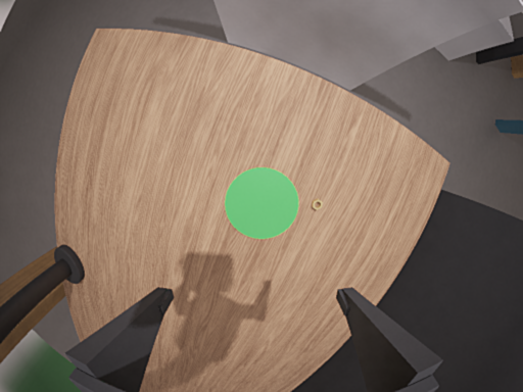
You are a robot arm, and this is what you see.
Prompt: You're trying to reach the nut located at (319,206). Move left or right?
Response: Right.

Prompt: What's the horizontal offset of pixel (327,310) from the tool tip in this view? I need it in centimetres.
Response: Right by 12.2 cm.

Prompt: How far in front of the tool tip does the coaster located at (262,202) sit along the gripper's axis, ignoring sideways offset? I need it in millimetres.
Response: Approx. 178 mm.

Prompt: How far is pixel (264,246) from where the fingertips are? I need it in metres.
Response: Approx. 0.193 m.

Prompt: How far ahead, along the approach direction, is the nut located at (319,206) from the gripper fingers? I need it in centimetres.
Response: Approx. 17.8 cm.

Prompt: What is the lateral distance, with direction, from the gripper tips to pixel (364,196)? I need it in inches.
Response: Right by 5.9 in.

